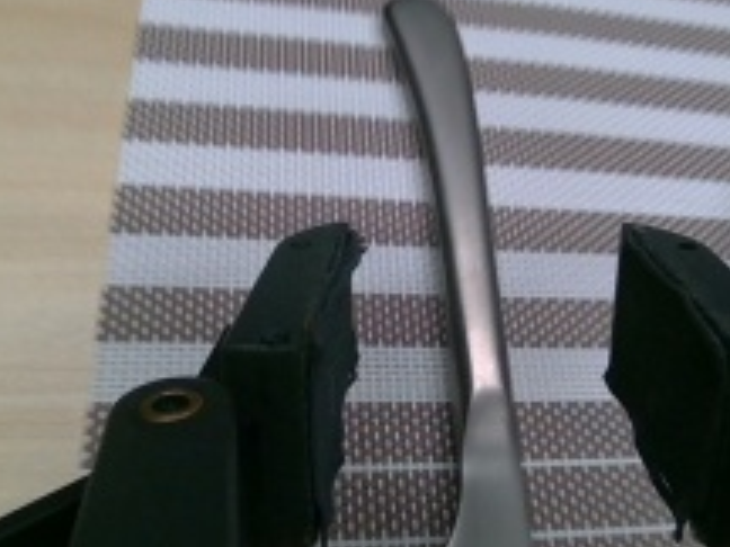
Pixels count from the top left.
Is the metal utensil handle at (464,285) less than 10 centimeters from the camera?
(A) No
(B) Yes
(A)
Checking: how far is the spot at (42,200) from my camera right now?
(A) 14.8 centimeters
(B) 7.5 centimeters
(A)
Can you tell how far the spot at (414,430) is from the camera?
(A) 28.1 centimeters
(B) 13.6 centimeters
(B)
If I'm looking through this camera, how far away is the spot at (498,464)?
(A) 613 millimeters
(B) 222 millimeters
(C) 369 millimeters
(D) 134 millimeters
(D)
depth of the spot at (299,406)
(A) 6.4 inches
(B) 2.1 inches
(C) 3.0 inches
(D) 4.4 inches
(C)
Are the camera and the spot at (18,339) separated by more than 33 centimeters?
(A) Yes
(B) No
(B)
